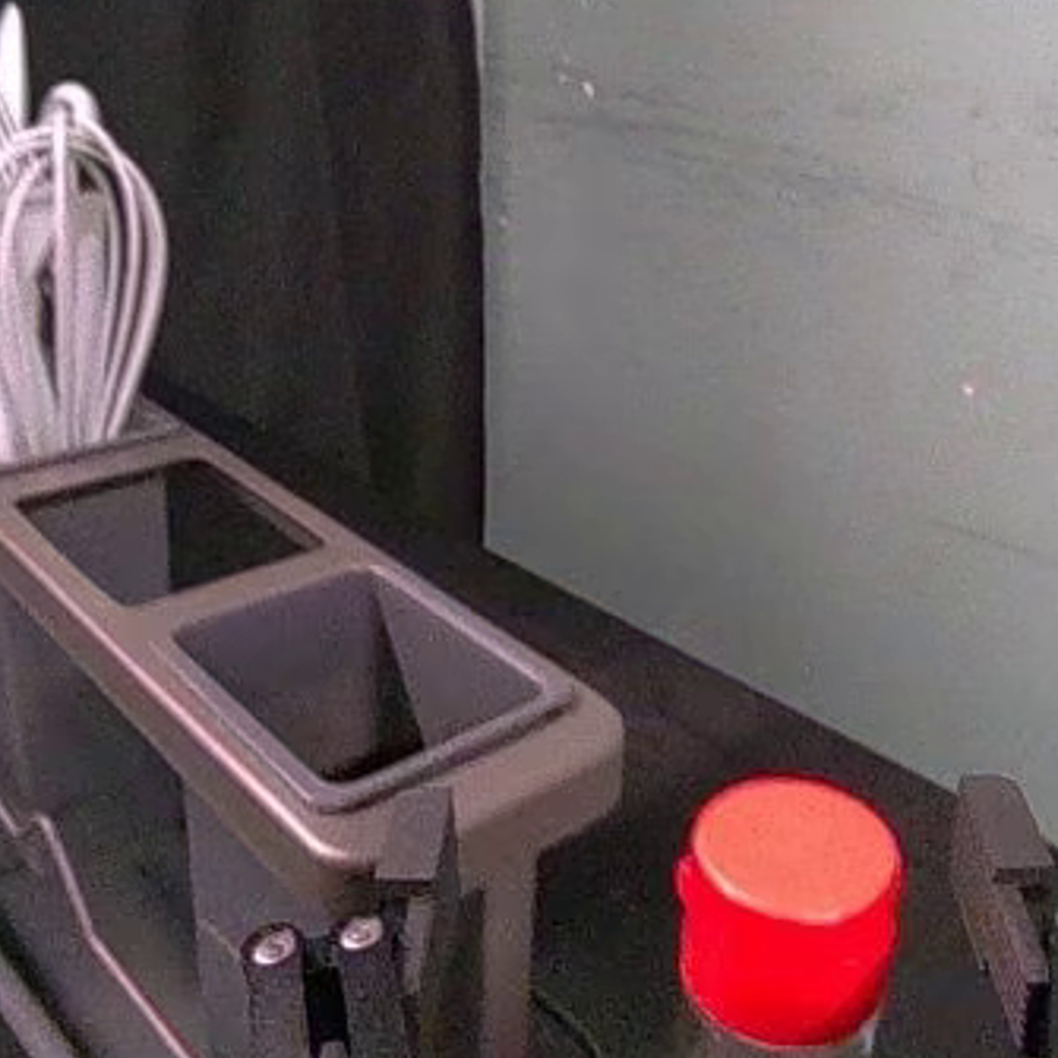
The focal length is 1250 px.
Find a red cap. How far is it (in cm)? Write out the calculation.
Location: (794, 870)
Edges: (683, 911), (895, 911)
Size in the image = 895 - 683 = 212 px
True size ~ 2.8 cm
Depth = focal length * true size / size in the image = 1250 * 2.8 / 212 = 16.5 cm
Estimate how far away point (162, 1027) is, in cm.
32.7
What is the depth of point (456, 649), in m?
0.238
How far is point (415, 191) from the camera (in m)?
0.956
